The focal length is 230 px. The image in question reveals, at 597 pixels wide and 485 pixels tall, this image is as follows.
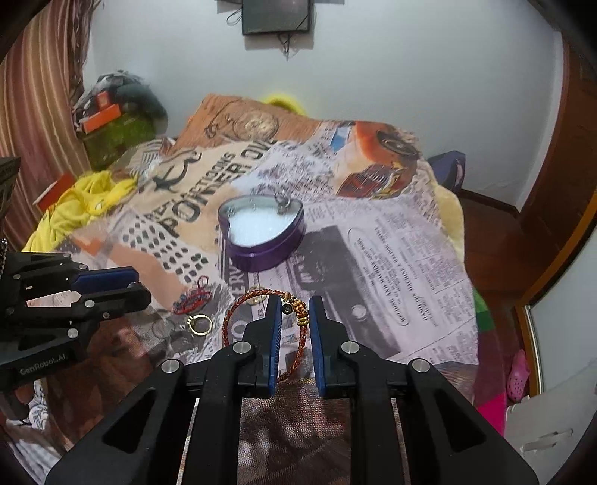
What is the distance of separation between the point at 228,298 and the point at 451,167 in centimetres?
138.0

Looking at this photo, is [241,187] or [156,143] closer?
[241,187]

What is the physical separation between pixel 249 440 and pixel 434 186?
0.558 meters

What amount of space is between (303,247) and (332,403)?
0.163 metres

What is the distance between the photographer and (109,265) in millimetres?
185

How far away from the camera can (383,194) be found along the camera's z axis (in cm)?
36.4

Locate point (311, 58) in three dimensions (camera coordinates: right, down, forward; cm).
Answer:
(11.5, -107.4, 98.4)

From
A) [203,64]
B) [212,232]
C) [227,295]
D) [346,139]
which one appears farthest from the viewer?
[203,64]

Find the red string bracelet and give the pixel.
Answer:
(192, 298)

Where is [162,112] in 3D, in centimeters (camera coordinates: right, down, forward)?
(-95.8, -99.7, 130.2)

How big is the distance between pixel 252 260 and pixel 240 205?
8.5 cm

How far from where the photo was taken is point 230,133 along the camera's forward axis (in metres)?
0.545

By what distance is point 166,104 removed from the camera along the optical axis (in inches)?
50.24

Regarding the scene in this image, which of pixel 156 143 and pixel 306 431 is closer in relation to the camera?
pixel 306 431

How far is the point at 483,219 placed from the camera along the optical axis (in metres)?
1.238

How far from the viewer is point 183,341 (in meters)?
0.166

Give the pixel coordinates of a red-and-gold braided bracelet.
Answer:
[238,309]

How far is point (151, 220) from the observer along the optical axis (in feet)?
0.860

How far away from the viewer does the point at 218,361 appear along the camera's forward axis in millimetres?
69
